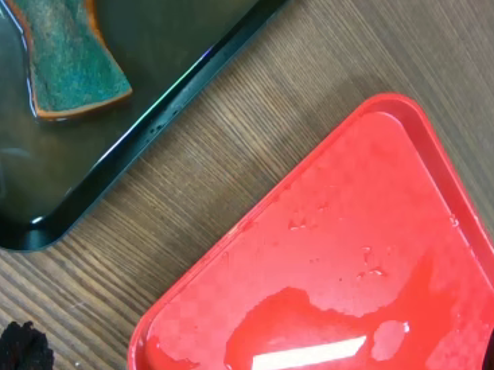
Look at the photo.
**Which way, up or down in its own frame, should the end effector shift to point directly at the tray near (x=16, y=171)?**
Down.

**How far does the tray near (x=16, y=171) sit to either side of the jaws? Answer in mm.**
142 mm left.

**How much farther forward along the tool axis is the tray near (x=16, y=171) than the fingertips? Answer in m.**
0.157 m.

